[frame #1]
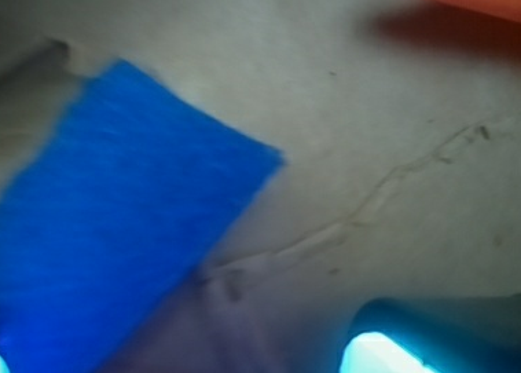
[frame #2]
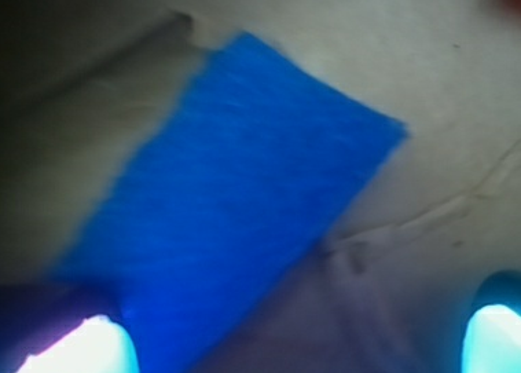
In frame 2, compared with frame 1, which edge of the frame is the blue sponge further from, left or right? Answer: left
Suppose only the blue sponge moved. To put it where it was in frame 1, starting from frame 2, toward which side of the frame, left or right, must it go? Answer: left
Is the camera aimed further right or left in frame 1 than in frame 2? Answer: right
